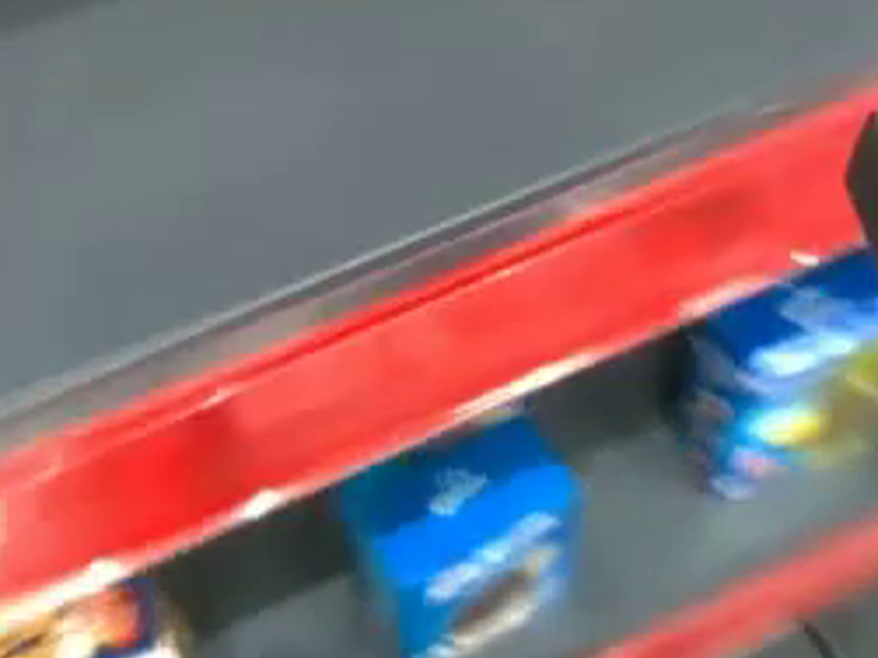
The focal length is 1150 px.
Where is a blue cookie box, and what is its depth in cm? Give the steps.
Pixel: (459, 509)
Edges: (372, 585), (574, 488)
Size in the image = sqrt((574 - 372)^2 + (585 - 488)^2) = 224 px
Real size ≈ 10.2 cm
Depth = focal length * real size / size in the image = 1150 * 10.2 / 224 = 52.4 cm
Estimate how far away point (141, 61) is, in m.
0.32
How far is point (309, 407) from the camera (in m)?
0.27
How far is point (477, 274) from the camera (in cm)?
27.3
